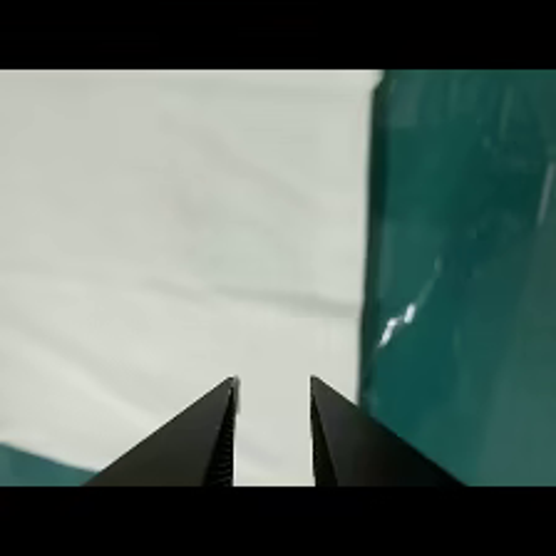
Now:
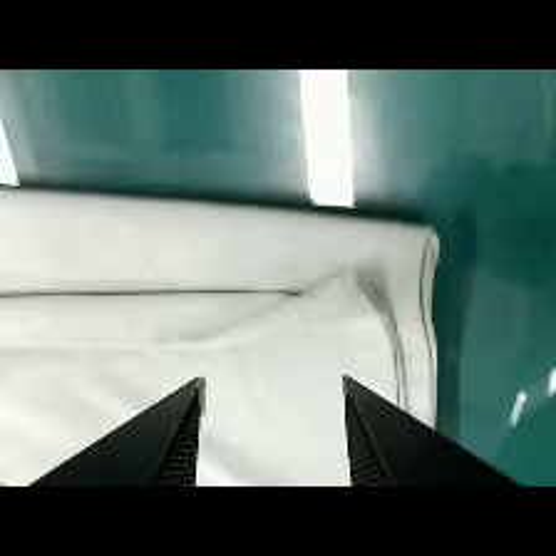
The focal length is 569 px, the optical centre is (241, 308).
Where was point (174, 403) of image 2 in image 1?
on the gripper
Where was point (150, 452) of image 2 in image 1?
on the gripper
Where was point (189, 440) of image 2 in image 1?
on the gripper
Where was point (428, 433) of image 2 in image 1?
on the gripper
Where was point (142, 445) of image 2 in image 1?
on the gripper
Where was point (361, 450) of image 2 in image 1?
on the gripper
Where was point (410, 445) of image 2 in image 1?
on the gripper
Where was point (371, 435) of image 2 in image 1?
on the gripper
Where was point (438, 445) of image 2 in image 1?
on the gripper
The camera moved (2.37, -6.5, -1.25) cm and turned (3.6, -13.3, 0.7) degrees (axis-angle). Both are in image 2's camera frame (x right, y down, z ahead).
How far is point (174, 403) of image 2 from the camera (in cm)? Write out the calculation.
Same point in image 1: it moves with the camera, so can't triangulate
Estimated depth ≈ 14.7 cm
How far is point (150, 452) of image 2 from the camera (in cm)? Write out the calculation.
Same point in image 1: it moves with the camera, so can't triangulate
Estimated depth ≈ 11.9 cm
